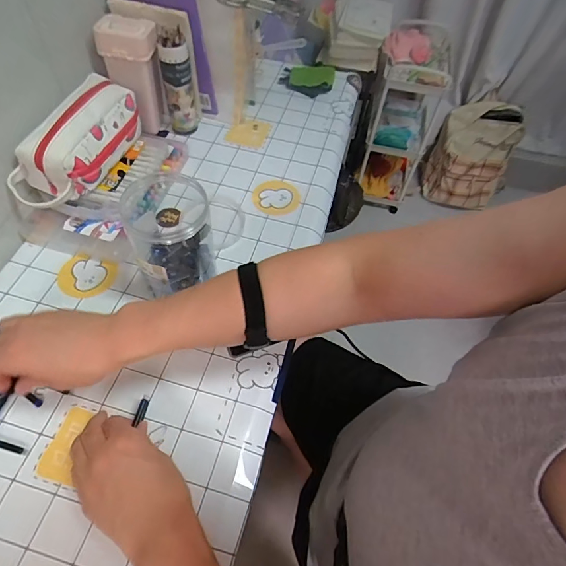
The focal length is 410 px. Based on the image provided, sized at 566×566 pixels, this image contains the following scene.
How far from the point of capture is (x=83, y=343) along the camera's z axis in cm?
37.9

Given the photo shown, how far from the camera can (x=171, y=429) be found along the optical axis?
1.515 ft

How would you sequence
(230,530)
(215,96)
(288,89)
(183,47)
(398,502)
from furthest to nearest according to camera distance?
1. (288,89)
2. (215,96)
3. (183,47)
4. (230,530)
5. (398,502)

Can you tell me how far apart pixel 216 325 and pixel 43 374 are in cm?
16.6

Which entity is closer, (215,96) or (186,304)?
(186,304)

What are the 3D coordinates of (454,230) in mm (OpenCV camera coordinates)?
(135, -42, 322)

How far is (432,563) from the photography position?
0.29 metres

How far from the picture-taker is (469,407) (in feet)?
0.99

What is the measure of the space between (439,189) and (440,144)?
204 mm

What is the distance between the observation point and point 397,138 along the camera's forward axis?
1.57 metres

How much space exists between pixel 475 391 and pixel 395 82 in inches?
53.40

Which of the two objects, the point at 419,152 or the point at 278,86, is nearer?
the point at 278,86

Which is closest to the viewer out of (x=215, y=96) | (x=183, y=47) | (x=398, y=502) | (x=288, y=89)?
(x=398, y=502)

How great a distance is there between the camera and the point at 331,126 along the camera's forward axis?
2.685 ft

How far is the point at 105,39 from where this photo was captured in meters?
0.61

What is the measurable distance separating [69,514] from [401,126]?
159.1 centimetres

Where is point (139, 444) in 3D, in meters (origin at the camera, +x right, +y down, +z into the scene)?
(-0.134, 0.150, 0.375)

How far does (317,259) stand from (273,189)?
1.145 feet

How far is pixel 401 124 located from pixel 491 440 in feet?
5.05

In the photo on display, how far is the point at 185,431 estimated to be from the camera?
1.515 ft

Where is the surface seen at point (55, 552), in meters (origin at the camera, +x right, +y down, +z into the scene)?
(-0.219, 0.260, 0.388)

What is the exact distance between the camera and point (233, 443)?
458 mm

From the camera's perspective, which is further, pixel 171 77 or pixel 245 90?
pixel 245 90
